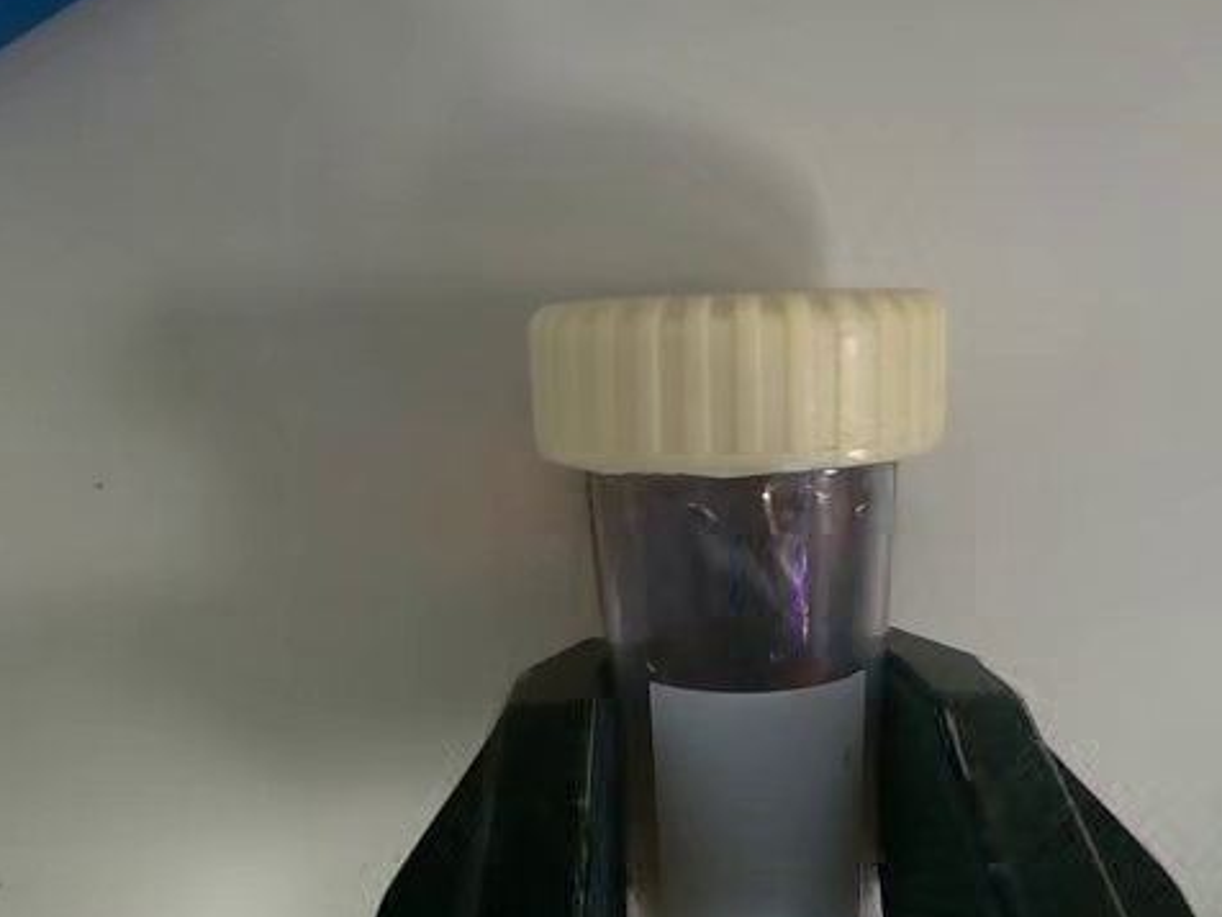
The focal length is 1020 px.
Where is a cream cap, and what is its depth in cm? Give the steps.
Pixel: (712, 384)
Edges: (534, 391), (942, 377)
Size in the image = √((942 - 534)² + (391 - 377)²) = 408 px
Physical size ≈ 3.2 cm
Depth = focal length × physical size / size in the image = 1020 × 3.2 / 408 = 8.0 cm
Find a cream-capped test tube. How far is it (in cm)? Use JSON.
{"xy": [740, 427], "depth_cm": 7.3}
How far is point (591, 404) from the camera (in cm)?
7.6
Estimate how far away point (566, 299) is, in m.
0.10
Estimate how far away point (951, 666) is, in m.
0.08
